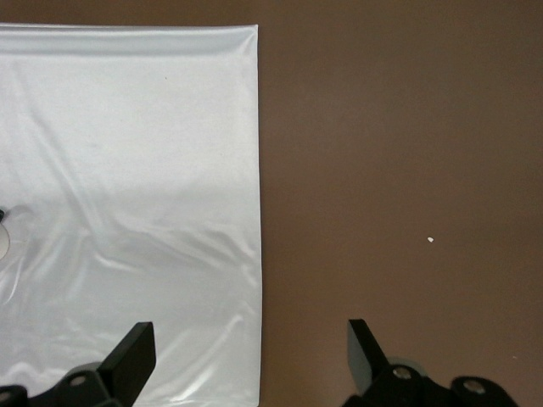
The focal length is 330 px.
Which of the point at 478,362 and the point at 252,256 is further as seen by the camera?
the point at 478,362

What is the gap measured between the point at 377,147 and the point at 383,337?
0.349m

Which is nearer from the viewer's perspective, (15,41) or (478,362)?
(15,41)

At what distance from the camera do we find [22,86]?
1.719 ft

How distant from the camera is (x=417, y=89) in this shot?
535 millimetres

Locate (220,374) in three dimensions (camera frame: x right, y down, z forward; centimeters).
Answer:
(-10.1, 31.9, 61.5)

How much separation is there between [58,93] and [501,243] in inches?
31.42

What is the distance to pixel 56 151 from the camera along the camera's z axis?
1.782ft

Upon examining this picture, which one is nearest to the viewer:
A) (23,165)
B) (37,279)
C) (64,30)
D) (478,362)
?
(64,30)

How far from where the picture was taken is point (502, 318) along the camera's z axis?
0.607 metres

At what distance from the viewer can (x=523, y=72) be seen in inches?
20.97

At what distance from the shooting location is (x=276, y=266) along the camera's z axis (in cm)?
58.3

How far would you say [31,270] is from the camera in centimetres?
57.9

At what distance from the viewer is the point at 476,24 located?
0.520 metres

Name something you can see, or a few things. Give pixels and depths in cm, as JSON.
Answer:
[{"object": "cloth", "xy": [128, 170], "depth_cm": 55.1}]

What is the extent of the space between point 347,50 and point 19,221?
626mm

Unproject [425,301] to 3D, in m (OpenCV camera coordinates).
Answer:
(0.279, 0.177, 0.599)

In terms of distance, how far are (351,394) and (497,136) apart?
540mm
